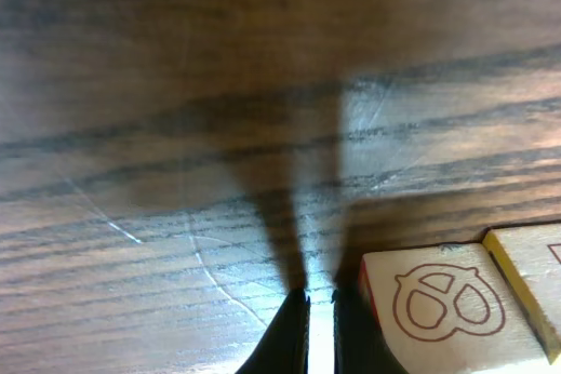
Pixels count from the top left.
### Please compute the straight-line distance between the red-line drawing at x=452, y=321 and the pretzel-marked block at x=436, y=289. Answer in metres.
0.008 m

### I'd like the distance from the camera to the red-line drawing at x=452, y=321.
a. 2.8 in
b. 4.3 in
a

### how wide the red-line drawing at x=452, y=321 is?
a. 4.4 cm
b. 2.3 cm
b

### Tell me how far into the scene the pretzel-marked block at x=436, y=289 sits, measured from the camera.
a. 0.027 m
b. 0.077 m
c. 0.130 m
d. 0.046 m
b

